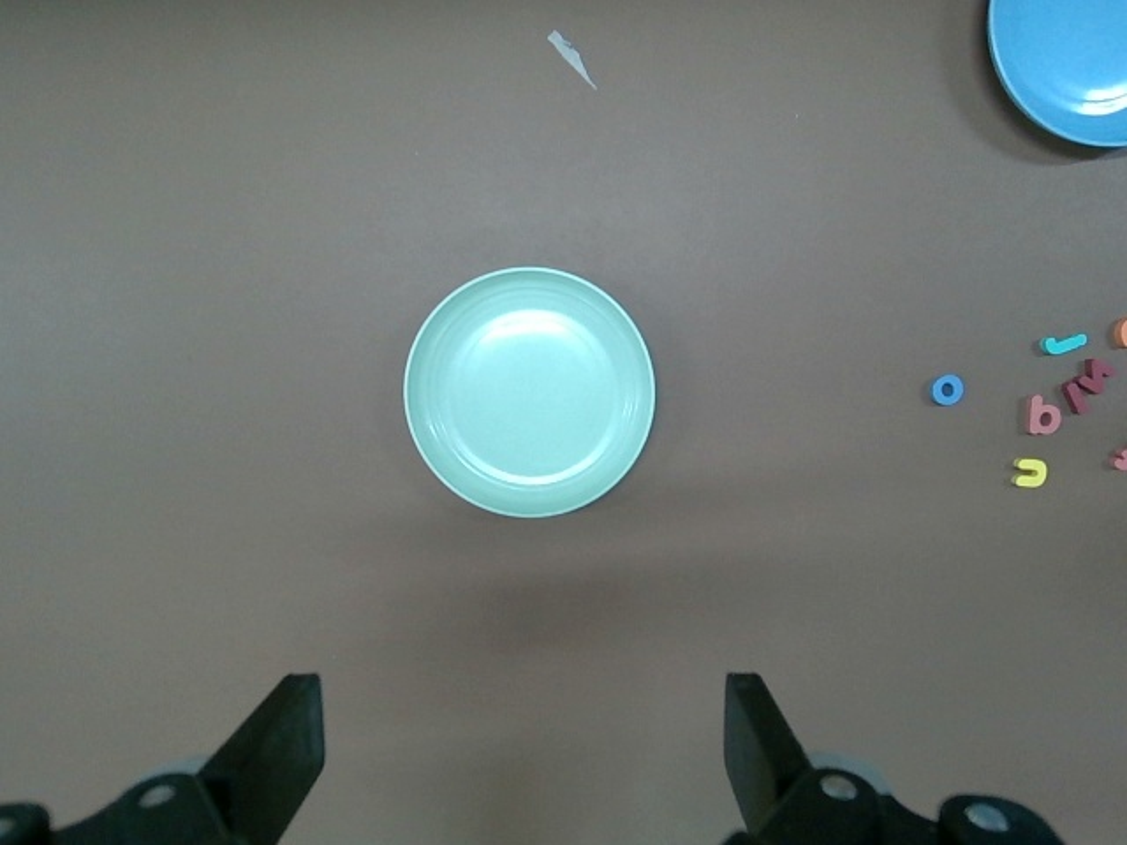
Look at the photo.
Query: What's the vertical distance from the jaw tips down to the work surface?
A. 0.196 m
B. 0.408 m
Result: B
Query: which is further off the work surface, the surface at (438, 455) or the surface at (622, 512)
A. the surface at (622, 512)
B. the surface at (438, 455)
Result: B
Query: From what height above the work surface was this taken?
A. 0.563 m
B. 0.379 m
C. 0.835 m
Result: A
